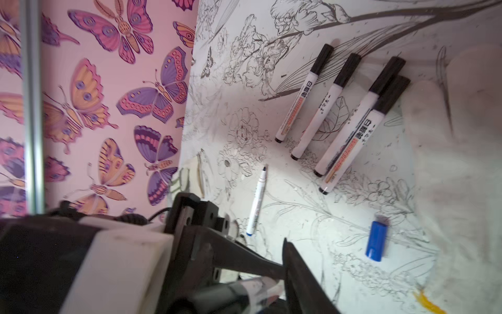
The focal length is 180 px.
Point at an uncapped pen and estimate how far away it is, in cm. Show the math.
Location: (257, 201)
Endpoints: (249, 235), (265, 166)
Size in pixels = sqrt((265 - 249)**2 + (235 - 166)**2) = 71 px
Actual size ~ 12.7 cm
Distance = focal length * actual size / size in pixels = 180 * 12.7 / 71 = 32.2 cm
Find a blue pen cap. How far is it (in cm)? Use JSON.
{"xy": [377, 240], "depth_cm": 17.6}
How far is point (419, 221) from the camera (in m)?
0.161
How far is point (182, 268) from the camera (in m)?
0.116
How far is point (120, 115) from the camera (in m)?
0.598
